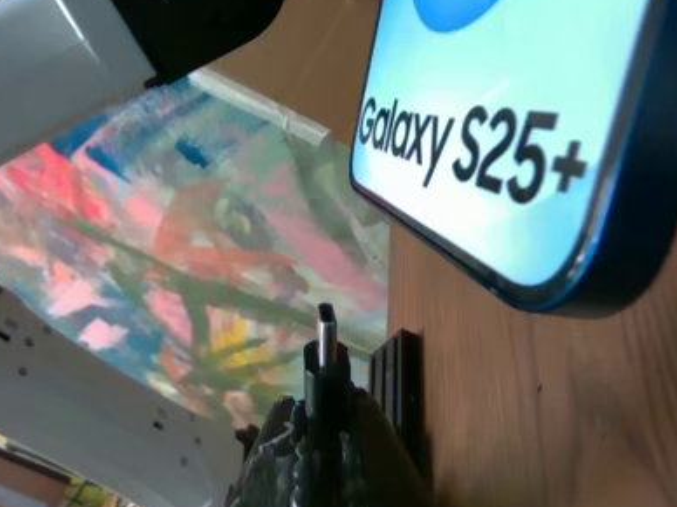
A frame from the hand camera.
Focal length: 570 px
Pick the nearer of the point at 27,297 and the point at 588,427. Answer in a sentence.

The point at 588,427 is closer to the camera.

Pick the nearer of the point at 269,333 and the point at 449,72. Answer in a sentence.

The point at 449,72 is closer to the camera.

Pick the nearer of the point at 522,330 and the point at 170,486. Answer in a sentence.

The point at 170,486 is closer to the camera.

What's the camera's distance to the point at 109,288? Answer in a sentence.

It's about 118.5 cm away.

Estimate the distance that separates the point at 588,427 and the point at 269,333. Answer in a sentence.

I'd say 94.8 cm.

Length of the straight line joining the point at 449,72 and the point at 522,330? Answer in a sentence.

The distance is about 39.4 cm.

